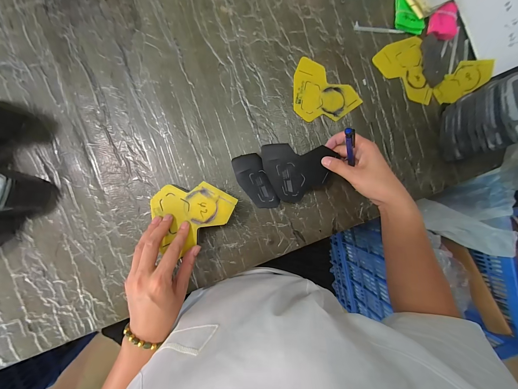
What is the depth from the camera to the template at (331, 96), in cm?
40.1
